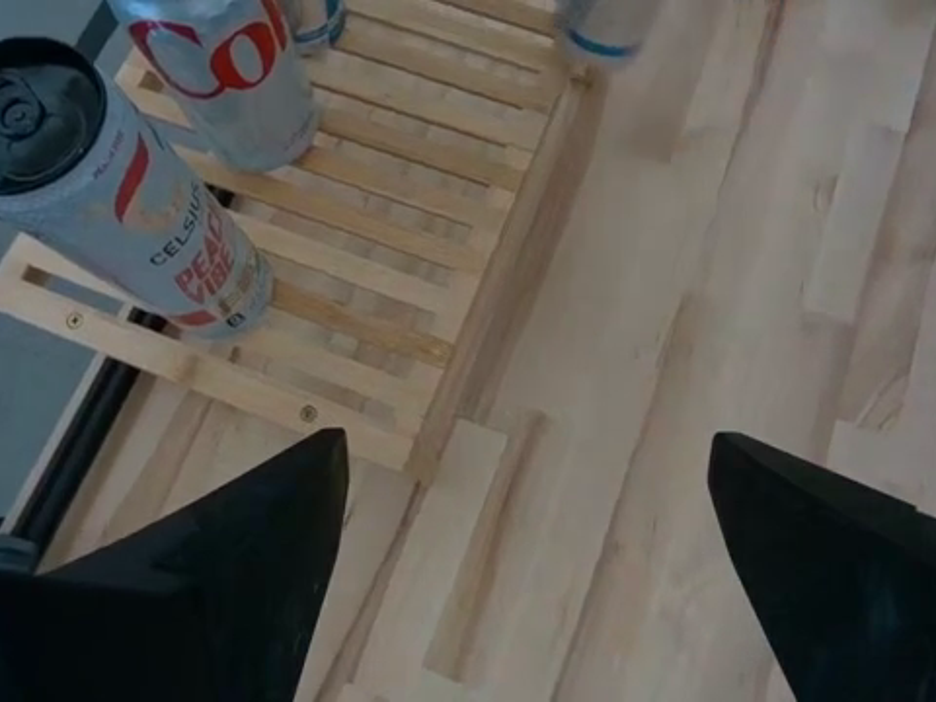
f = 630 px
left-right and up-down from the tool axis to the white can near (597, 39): 1.8 inches right, then 3.9 inches up
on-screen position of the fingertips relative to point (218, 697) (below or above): above
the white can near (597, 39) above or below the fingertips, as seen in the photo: above
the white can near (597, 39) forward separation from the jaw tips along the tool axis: 10.7 inches
